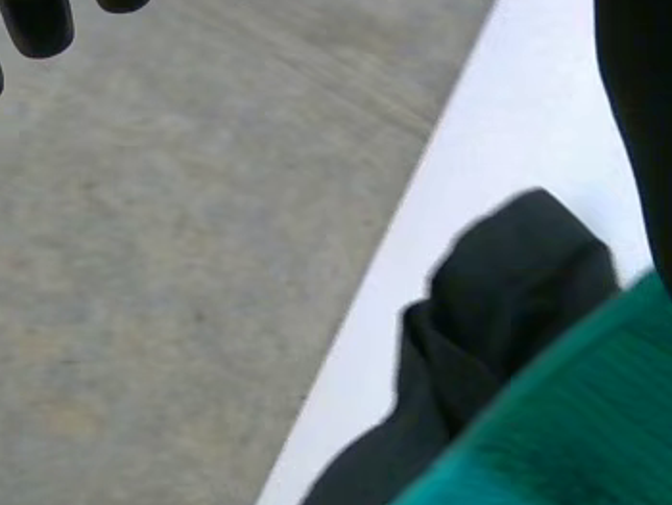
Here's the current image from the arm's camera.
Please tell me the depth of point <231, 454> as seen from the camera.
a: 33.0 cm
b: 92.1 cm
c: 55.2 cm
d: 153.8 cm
c
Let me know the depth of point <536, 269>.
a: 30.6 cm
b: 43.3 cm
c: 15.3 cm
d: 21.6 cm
a
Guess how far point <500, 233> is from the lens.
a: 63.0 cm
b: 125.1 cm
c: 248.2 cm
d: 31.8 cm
d
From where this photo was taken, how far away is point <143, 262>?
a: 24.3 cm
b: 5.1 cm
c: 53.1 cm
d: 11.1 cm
c
